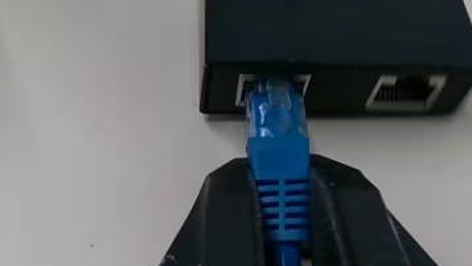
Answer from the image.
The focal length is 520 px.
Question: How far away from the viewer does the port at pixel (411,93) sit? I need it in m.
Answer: The port at pixel (411,93) sits about 0.105 m away.

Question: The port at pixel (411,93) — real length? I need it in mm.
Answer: I make the port at pixel (411,93) about 14 mm.

